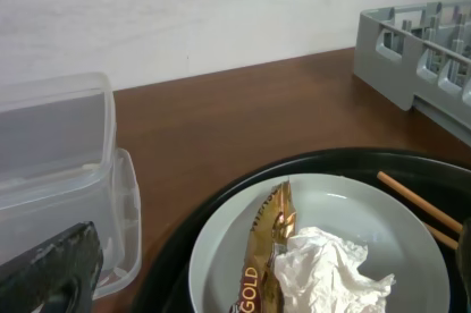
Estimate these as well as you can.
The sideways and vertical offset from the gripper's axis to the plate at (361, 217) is 0.071m right and 0.158m down.
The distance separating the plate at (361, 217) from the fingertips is 0.251m.
